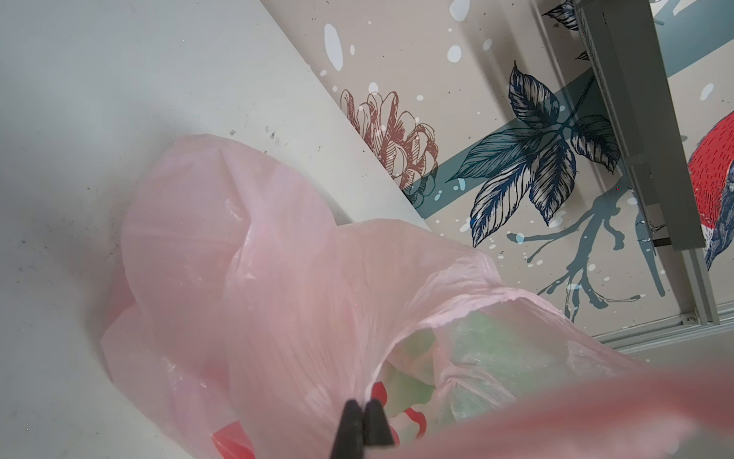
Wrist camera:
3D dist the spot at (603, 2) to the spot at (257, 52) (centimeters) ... 41
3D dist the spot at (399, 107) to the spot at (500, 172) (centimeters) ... 24
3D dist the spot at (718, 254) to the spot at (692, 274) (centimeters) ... 8
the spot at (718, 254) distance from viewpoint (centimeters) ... 70
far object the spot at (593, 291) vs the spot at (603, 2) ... spot at (593, 291)
